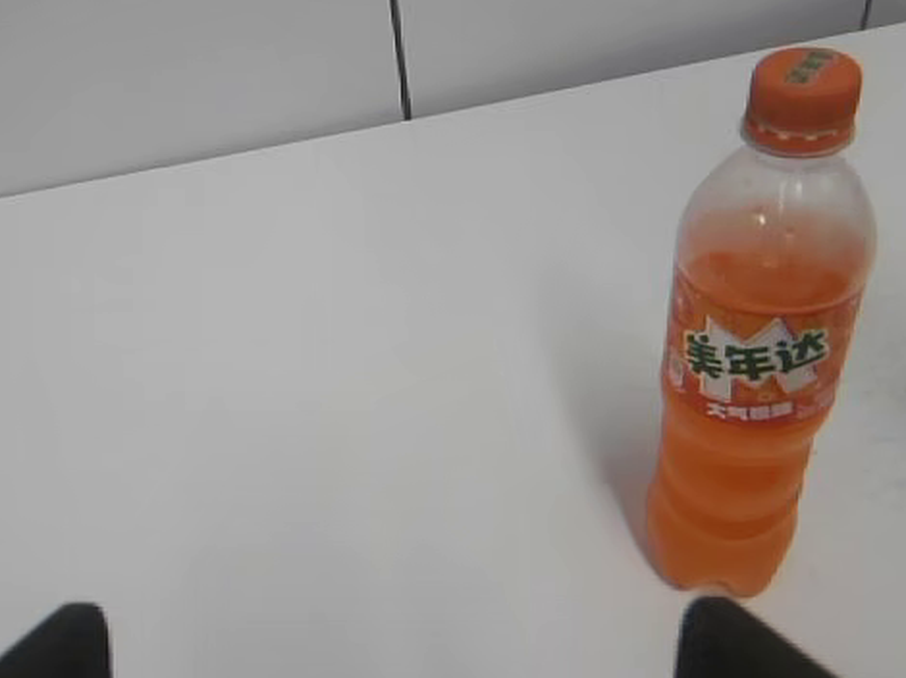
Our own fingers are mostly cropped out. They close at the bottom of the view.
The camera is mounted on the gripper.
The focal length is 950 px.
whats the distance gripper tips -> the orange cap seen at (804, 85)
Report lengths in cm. 21.5
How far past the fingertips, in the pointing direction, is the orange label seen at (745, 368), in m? 0.192
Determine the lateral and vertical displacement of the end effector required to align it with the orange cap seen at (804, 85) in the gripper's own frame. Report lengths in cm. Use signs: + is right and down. [11.3, -6.0]
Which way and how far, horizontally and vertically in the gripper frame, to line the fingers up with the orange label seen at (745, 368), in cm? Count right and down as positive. [11.7, 2.8]
